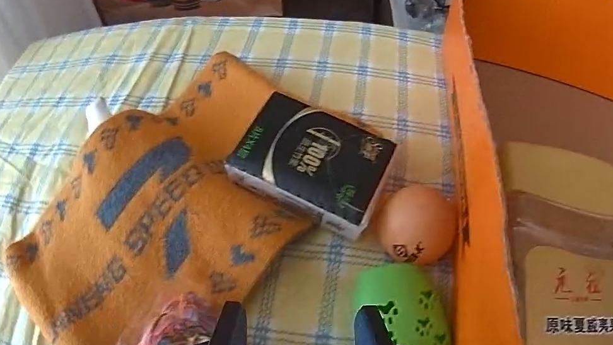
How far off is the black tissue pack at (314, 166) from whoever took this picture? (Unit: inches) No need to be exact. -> 7 in
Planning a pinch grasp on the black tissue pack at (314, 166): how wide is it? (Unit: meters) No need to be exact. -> 0.07 m
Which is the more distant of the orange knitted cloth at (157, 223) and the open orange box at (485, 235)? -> The orange knitted cloth
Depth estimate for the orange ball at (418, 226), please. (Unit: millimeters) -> 165 mm
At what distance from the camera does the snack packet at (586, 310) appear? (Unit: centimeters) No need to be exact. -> 11 cm
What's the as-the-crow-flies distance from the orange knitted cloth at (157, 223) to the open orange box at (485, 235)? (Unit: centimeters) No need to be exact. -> 14 cm
